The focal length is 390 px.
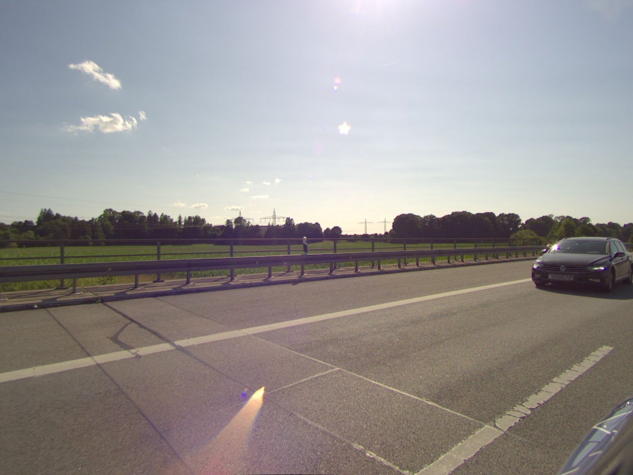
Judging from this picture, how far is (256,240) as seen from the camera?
40.8ft

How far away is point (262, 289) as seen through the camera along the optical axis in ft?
32.1

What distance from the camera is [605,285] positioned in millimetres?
10852

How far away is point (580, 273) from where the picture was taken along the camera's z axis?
431 inches

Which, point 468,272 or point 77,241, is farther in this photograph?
point 468,272

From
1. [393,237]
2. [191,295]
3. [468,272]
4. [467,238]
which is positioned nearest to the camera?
[191,295]

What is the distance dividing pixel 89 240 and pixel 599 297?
12.3m

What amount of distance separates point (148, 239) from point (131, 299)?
2.56m

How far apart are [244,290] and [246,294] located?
669 millimetres

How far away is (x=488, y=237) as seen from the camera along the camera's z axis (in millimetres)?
23934

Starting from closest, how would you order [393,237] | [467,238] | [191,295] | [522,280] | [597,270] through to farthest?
1. [191,295]
2. [597,270]
3. [522,280]
4. [393,237]
5. [467,238]

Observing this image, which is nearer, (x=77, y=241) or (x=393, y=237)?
(x=77, y=241)

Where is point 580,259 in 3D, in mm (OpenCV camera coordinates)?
(7129, 572, 11164)

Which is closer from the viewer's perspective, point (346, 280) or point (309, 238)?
point (346, 280)

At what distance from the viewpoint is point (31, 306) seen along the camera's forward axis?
6988mm

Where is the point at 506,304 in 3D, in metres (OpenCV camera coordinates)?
(3.93, 1.34, 8.45)

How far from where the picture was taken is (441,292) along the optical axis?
9920mm

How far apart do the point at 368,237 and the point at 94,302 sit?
11.1 meters

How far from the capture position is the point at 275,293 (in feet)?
30.7

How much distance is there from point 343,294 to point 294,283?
7.21ft

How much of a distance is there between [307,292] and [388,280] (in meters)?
3.44

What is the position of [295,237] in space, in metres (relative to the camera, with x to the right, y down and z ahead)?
(-0.73, 0.00, 13.58)

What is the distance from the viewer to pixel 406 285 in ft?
36.8
